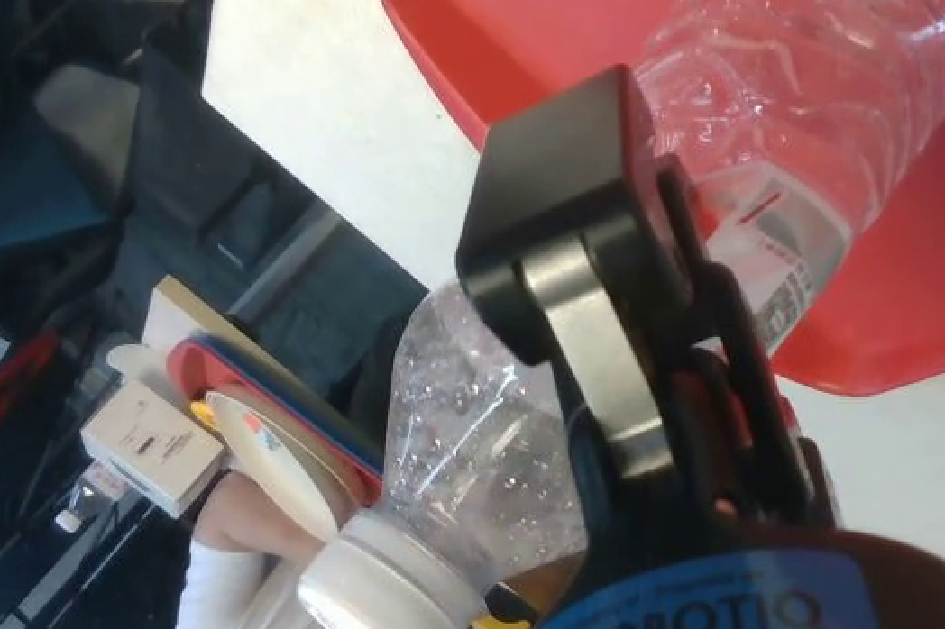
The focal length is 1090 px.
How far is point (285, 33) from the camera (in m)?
0.52
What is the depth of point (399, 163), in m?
0.55
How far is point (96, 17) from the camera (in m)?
2.38
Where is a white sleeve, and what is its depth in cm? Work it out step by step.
Pixel: (224, 581)
Opposite edges: (179, 607), (242, 620)
Span in the image = √((242 - 179)² + (620 - 607)²) = 64 px
True span ≈ 10.4 cm
Depth = focal length × true span / span in the image = 1090 × 10.4 / 64 = 177.1 cm
